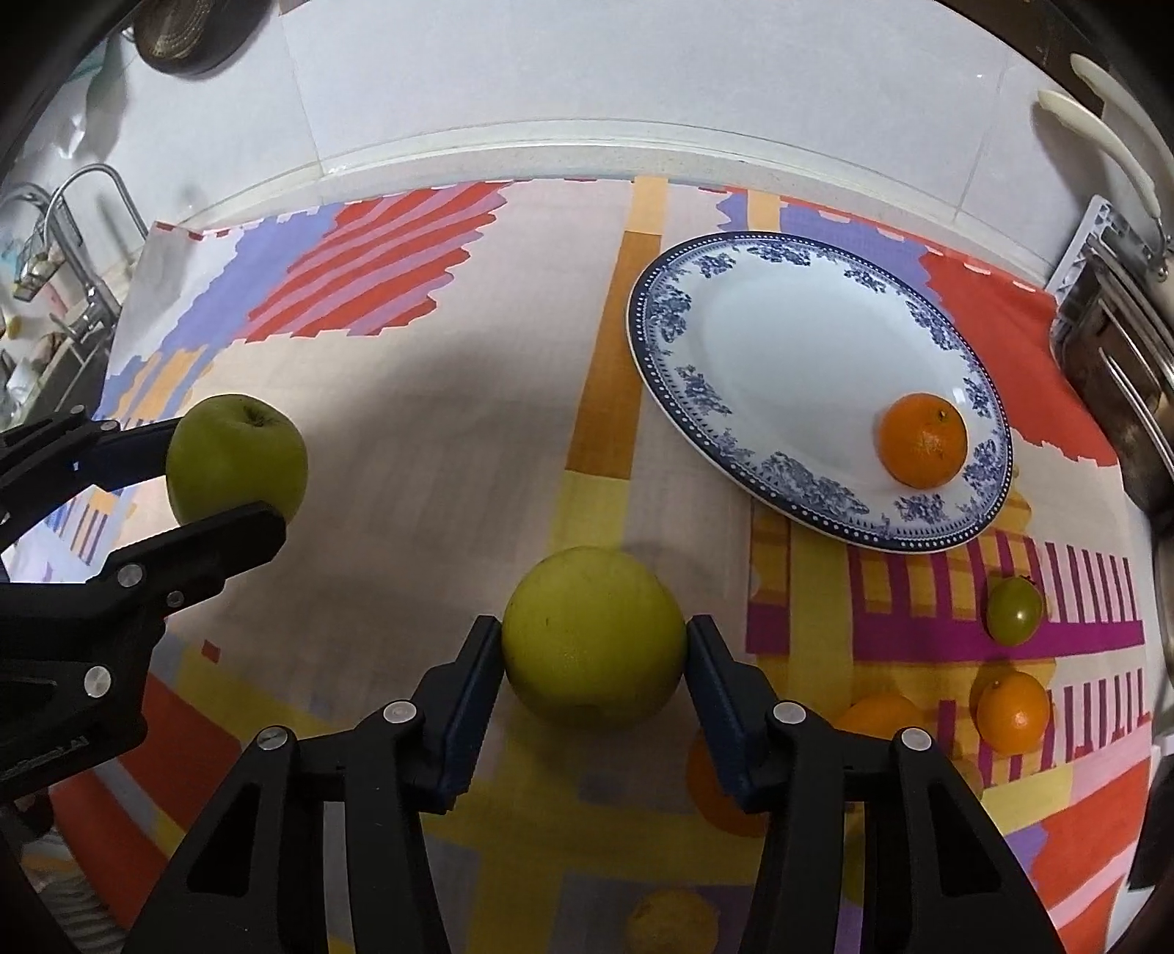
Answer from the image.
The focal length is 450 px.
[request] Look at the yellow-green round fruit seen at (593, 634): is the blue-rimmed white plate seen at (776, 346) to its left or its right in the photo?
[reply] right
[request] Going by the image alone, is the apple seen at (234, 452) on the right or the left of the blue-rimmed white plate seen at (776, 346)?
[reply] left
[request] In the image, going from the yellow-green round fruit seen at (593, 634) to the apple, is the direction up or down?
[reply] up
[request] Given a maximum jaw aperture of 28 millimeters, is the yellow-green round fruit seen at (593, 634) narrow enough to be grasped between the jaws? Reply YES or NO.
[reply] NO
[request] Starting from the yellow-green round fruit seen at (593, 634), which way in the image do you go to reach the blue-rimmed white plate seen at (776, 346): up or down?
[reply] up
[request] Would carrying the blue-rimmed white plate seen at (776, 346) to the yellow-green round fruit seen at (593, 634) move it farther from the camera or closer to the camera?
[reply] closer
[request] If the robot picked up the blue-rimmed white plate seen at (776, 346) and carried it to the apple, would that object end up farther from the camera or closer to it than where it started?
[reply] closer
